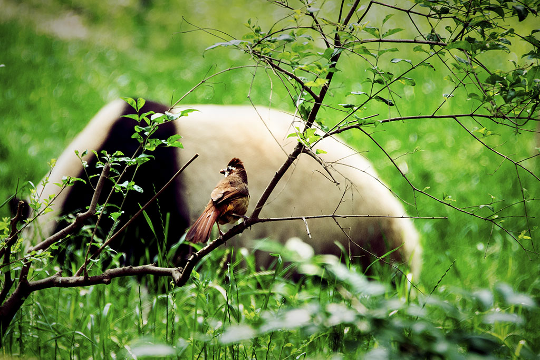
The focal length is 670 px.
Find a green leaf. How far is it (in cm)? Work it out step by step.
Pixel: (227, 44)
Endpoints: (204, 49), (247, 41)
Size in pixels = sqrt((247 - 204)^2 + (49 - 41)^2) = 44 px
Real size: about 9.7 cm
Depth = focal length * real size / size in pixels = 670 * 9.7 / 44 = 147.7 cm
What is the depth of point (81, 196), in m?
2.446
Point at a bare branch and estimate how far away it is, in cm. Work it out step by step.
Pixel: (134, 216)
Endpoints: (75, 273), (197, 154)
Size in pixels = sqrt((197 - 75)^2 + (273 - 154)^2) = 170 px
Real size: about 41.7 cm
Depth = focal length * real size / size in pixels = 670 * 41.7 / 170 = 164.3 cm
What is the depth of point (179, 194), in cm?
240.6
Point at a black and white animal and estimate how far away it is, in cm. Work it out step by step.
Pixel: (259, 164)
Endpoints: (62, 153), (405, 212)
Size in pixels = sqrt((405 - 62)^2 + (212 - 153)^2) = 348 px
Real size: about 128.8 cm
Depth = focal length * real size / size in pixels = 670 * 128.8 / 348 = 248.0 cm
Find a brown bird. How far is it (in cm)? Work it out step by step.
Pixel: (223, 203)
Endpoints: (198, 242), (245, 169)
Size in pixels = sqrt((245 - 198)^2 + (242 - 169)^2) = 87 px
Real size: about 19.8 cm
Depth = focal length * real size / size in pixels = 670 * 19.8 / 87 = 152.5 cm
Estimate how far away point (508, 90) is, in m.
1.574
